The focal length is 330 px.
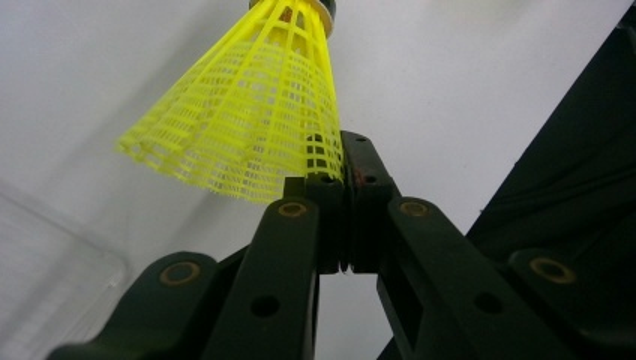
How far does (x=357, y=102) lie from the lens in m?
0.165

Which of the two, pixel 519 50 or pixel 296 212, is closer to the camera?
pixel 296 212

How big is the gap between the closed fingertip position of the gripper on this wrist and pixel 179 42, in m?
0.090

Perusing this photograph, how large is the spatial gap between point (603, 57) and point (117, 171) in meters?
0.357

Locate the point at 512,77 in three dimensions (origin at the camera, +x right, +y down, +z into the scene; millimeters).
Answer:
(114, -61, 191)

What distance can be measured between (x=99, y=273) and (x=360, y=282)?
0.126 m

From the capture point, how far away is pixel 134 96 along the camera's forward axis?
0.136 meters

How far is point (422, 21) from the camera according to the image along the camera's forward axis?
170 mm

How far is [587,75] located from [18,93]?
1.215ft

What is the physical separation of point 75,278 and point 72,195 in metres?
0.036

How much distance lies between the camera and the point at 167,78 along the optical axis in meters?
0.139

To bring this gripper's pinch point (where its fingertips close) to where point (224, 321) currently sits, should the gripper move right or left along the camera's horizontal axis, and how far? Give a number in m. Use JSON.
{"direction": "left", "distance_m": 0.019}

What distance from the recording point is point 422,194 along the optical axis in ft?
0.602

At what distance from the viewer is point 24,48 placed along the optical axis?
0.406 ft

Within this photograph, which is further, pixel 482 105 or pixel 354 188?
pixel 482 105

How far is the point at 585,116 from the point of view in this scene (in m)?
0.276

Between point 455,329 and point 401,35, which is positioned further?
point 401,35

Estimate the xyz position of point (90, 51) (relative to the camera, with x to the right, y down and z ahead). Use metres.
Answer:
(-0.091, -0.052, 0.130)

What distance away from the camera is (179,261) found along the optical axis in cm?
6.4

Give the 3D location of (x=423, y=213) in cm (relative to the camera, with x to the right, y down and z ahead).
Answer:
(2.5, 0.8, 7.8)

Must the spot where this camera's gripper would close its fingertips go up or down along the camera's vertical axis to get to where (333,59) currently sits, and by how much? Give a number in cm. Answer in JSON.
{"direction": "up", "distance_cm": 5.4}

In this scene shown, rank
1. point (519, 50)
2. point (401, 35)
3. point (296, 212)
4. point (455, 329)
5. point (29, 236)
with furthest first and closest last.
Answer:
point (519, 50), point (401, 35), point (29, 236), point (296, 212), point (455, 329)

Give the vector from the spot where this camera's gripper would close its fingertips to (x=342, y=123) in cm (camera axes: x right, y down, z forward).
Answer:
(0.8, -2.4, 5.7)

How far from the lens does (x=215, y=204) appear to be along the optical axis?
0.497 ft

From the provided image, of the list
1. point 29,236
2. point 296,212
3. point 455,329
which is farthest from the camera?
point 29,236

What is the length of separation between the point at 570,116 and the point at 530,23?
131 mm
